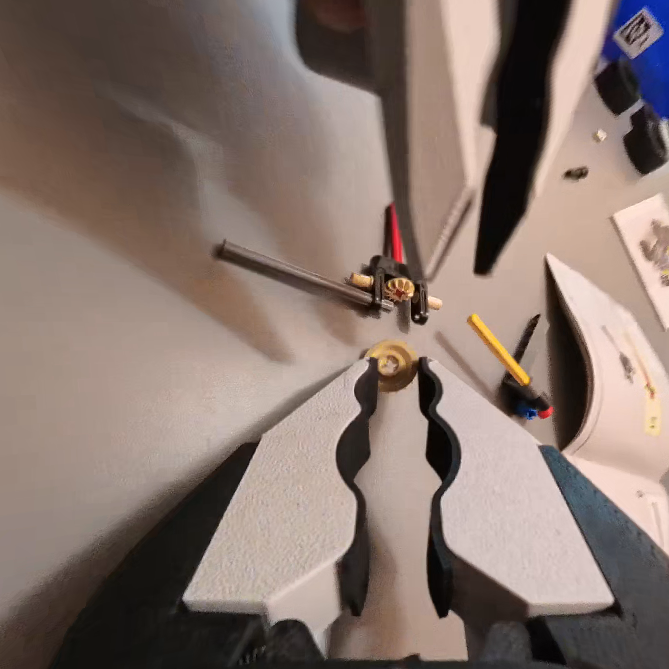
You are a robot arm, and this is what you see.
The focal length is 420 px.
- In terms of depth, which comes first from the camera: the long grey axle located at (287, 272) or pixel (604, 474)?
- the long grey axle located at (287, 272)
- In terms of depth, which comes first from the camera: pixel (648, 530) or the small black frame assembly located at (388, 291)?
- the small black frame assembly located at (388, 291)
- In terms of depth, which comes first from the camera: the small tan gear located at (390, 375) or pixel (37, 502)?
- pixel (37, 502)
